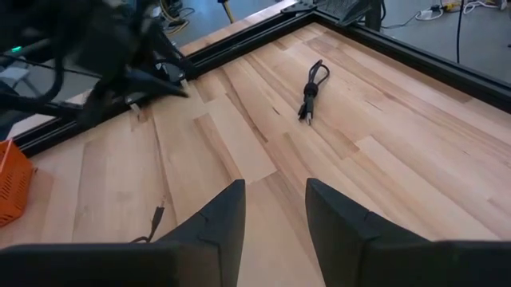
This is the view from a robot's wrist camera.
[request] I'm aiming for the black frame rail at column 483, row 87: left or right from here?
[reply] That's right.
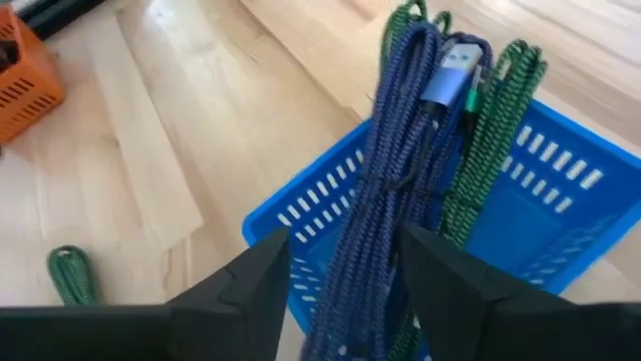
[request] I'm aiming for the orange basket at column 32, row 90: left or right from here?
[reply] That's left.
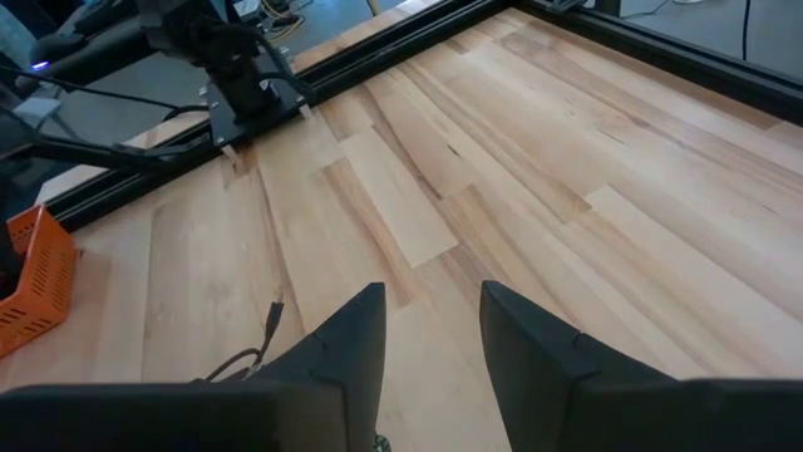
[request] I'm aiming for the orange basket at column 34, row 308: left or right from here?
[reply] That's left.
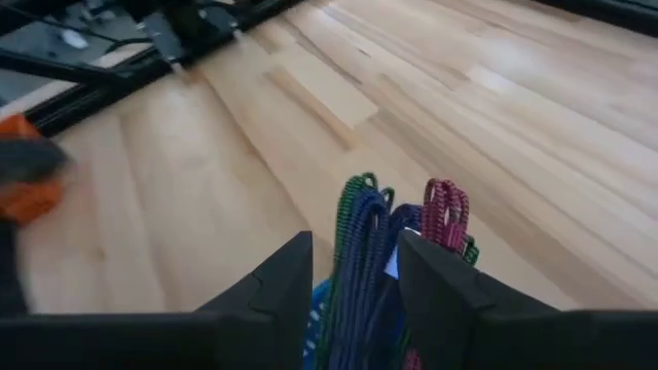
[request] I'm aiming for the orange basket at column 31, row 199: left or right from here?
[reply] That's left.
